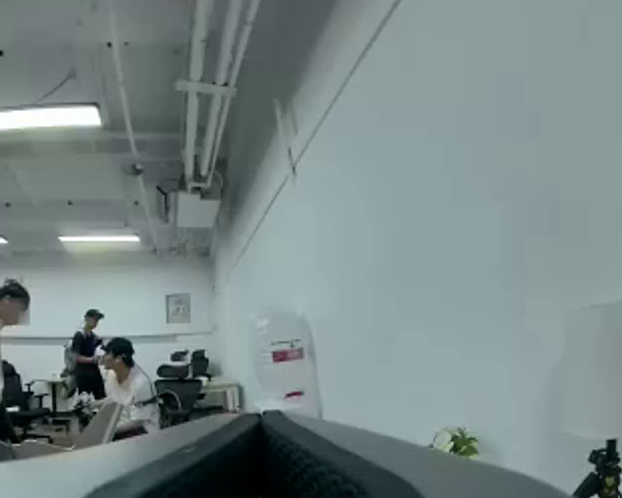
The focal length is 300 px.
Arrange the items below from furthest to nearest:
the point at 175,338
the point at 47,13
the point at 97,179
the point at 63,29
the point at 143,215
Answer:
the point at 175,338 → the point at 143,215 → the point at 97,179 → the point at 63,29 → the point at 47,13

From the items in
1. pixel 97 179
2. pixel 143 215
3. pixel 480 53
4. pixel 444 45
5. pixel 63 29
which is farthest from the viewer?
pixel 143 215

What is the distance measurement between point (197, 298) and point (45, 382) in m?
3.332

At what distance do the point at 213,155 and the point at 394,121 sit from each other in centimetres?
204.4

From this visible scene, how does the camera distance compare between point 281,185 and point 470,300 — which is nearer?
point 470,300

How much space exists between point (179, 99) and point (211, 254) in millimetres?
3381

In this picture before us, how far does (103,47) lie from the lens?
1.998 meters

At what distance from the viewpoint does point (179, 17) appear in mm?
1962

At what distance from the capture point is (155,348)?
4962mm

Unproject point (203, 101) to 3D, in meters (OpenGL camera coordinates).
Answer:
(-0.984, 1.418, -2.593)

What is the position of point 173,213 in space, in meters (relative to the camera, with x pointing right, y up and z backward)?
(-1.832, 0.487, -3.768)

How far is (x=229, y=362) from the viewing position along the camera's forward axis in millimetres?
4087

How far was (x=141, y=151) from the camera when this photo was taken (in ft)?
10.337

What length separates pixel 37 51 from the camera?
1.708 m

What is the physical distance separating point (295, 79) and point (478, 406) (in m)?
1.869

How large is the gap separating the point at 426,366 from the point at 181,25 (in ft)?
9.370

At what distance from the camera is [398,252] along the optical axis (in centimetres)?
95.5

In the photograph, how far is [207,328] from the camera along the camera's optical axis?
17.966 ft

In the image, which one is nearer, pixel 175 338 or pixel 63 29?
pixel 63 29

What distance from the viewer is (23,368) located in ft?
12.636

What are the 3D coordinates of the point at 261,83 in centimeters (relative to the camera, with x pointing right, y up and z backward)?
(-39.4, 144.7, -242.6)

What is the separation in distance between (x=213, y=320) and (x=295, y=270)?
14.274ft

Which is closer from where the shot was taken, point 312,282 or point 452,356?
point 452,356
